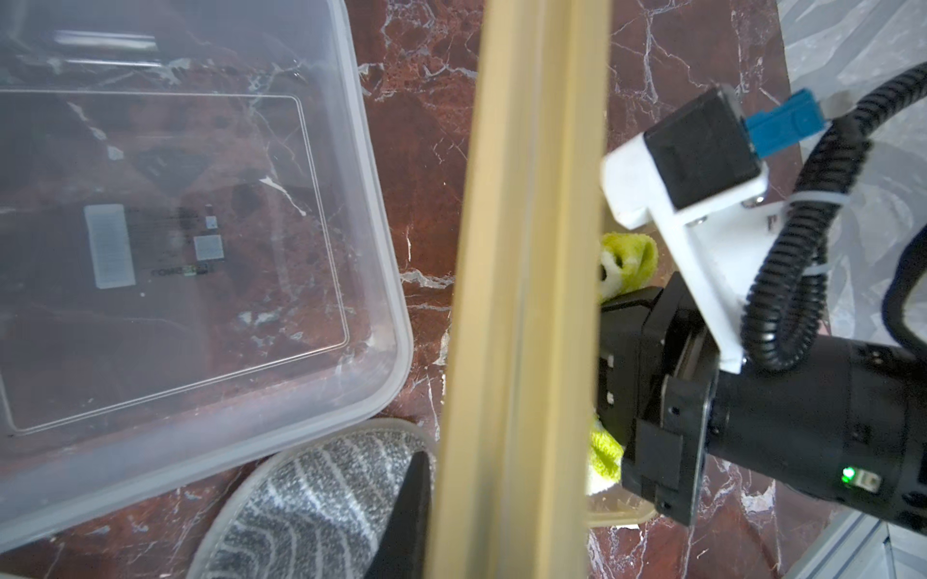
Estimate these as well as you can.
Query: Tell me how long the sticker at <107, 232> is, end to end. Tell me briefly.
Result: Somewhere around 36 millimeters.
Query: depth of the sticker at <107, 232>
Tell me briefly.
Result: Around 146 millimeters.
